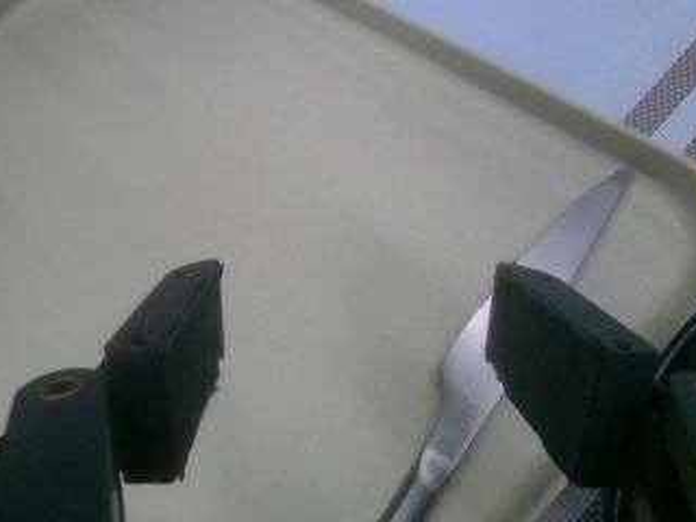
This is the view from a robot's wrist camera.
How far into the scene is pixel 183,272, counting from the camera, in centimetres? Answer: Its depth is about 9.3cm.
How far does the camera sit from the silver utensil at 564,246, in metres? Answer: 0.167m or so.
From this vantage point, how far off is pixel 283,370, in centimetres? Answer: Pixel 283,370 sits about 17.2cm away.
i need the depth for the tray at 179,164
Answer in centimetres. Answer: Looks like 21.1cm.
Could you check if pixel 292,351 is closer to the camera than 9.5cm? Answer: No
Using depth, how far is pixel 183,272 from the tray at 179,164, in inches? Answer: The distance is about 5.3in.
